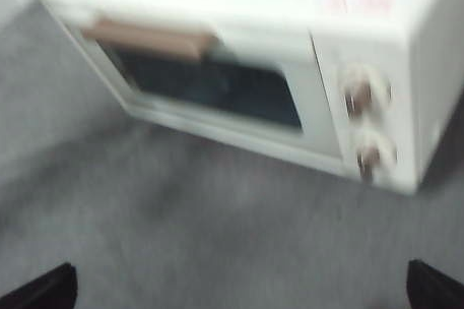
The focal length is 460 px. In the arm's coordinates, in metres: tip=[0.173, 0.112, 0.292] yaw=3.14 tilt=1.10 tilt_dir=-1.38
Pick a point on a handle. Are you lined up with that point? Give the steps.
Handle: pixel (191, 46)
Going straight down, the gripper lands: below the picture
Offset right in the picture ≈ -0.067 m
Offset up in the picture ≈ 0.227 m
Picture right, in the arm's axes = (cos(yaw), sin(yaw)) = (cos(3.14), sin(3.14)) = (-1.000, 0.002)
Picture up, in the arm's axes = (-sin(yaw), cos(yaw)) = (-0.002, -1.000)
Move = offset right · picture right + offset up · picture up = -0.067 · (-1.000, 0.002) + 0.227 · (-0.002, -1.000) = (0.067, -0.227) m
New position = tip + move = (0.173, 0.112) + (0.067, -0.227) = (0.240, -0.115) m
Length of the move = √(0.067² + (-0.227)²) = 0.237 m
Lined up (within 0.02 m)? 0.237 ≥ 0.02, so no
